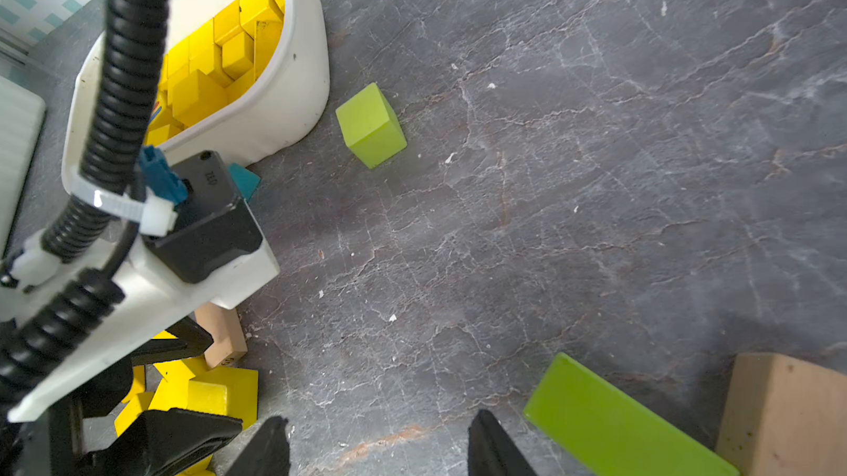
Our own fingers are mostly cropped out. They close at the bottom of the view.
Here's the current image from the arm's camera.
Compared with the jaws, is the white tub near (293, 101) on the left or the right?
Left
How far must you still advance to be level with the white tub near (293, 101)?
Approx. 183 mm
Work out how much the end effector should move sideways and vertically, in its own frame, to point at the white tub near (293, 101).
Left: 55 mm and up: 62 mm
